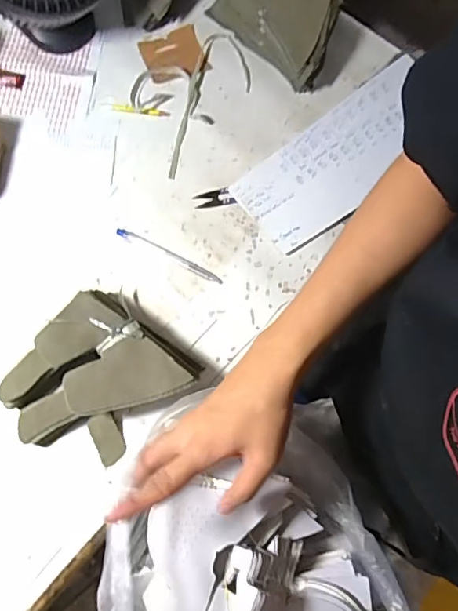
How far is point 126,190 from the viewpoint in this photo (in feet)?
2.146

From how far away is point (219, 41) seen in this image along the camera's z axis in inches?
28.32

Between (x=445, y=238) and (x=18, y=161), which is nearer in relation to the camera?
(x=445, y=238)

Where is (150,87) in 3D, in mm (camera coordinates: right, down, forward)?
(-106, -296, 695)

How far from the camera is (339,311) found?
0.393 metres

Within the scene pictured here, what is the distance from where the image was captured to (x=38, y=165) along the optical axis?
26.44 inches

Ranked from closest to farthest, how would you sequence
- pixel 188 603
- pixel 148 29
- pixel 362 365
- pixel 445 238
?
pixel 445 238 < pixel 188 603 < pixel 362 365 < pixel 148 29

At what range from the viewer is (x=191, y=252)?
622 millimetres

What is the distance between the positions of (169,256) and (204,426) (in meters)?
0.280

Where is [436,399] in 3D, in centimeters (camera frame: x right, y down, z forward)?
(14.8, 6.7, 34.5)

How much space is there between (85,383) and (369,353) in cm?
29.4

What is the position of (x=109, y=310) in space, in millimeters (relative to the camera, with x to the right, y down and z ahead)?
(-130, 6, 543)

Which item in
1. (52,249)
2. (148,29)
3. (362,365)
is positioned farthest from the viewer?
(148,29)

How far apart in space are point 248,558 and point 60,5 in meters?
0.639

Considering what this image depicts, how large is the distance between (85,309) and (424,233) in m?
0.345

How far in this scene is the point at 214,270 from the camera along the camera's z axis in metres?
0.616

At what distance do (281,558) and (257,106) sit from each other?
0.563 metres

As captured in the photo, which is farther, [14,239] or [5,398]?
[14,239]

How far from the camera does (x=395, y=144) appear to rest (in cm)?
65.1

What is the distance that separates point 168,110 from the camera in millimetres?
691

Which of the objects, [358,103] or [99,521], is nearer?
[99,521]

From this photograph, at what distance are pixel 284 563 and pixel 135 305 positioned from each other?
0.330 m

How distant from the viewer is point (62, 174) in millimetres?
671
